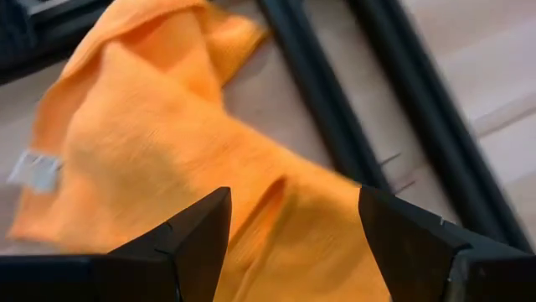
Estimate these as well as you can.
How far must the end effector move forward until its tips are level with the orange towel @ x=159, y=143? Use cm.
3.2
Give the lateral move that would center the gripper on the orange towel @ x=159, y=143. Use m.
left: 0.067
